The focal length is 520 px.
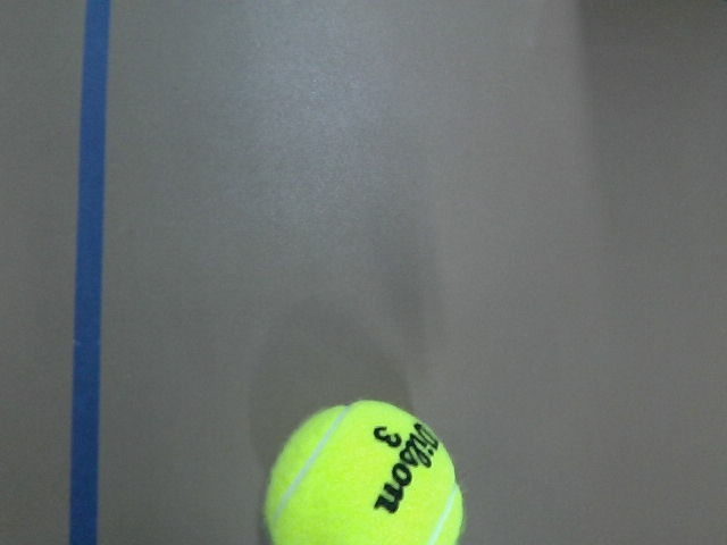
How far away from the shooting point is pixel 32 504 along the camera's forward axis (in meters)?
0.200

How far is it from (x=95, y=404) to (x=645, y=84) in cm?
30.8

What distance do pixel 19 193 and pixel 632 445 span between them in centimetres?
29.5

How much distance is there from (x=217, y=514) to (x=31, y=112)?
18.5 cm

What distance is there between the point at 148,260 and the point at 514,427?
0.178m

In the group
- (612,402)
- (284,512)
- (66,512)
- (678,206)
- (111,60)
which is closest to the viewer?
(284,512)

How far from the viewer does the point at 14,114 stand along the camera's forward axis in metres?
0.219

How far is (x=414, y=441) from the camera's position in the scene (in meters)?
0.175

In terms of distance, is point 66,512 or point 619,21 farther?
point 619,21

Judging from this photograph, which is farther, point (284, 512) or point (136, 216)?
point (136, 216)

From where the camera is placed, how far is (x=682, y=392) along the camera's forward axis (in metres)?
0.258

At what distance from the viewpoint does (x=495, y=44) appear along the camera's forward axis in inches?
10.47

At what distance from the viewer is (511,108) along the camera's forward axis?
263 millimetres

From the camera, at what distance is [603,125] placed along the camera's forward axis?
271 mm

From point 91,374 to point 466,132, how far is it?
0.199 metres

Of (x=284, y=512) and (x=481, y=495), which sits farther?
(x=481, y=495)

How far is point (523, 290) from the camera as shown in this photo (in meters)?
0.250

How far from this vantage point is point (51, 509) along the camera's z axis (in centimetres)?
20.1

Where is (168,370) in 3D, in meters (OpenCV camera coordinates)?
(-0.081, 0.041, 0.216)

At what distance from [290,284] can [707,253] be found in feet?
0.707

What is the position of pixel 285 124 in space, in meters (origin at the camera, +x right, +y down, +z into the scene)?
(-0.036, -0.067, 0.240)

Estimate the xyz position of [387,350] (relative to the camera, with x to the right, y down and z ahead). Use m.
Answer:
(0.011, 0.036, 0.234)

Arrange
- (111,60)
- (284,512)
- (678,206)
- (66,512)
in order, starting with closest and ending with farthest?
(284,512) < (66,512) < (111,60) < (678,206)
